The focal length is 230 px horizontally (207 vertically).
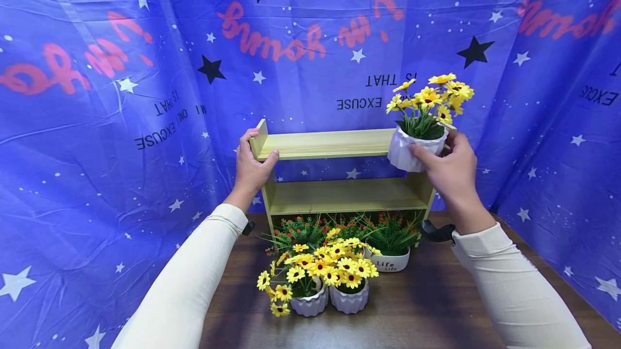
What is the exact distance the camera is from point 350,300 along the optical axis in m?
0.47

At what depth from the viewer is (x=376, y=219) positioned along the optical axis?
23.30 inches

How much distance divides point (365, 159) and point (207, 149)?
0.48 metres

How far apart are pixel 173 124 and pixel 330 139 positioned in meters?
0.37

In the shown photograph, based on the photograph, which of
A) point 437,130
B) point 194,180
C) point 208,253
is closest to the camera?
point 208,253

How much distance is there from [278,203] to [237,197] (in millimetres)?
195

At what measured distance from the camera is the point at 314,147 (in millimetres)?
512

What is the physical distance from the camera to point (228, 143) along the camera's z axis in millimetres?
663

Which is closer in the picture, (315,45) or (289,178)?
(315,45)

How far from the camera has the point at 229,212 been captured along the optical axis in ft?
1.26

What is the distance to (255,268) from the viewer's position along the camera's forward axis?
63.5 cm

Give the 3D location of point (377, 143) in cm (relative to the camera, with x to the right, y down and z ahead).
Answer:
(14.4, -7.3, 48.3)

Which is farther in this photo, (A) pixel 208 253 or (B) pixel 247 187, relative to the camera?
(B) pixel 247 187

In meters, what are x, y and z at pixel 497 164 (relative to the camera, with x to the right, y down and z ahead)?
(0.557, -0.032, 0.674)

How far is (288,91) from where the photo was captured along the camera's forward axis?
1.816ft

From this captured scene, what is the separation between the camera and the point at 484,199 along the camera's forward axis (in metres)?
0.76

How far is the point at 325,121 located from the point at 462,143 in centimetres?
33.5

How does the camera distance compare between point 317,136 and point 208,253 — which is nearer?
point 208,253

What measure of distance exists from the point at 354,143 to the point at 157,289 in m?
0.43

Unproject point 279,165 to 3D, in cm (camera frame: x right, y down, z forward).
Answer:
(-9.2, -2.8, 67.3)

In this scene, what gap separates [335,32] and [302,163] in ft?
1.22

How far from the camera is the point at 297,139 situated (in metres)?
0.55

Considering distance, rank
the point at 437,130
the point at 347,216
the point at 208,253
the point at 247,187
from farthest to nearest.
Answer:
1. the point at 347,216
2. the point at 247,187
3. the point at 437,130
4. the point at 208,253
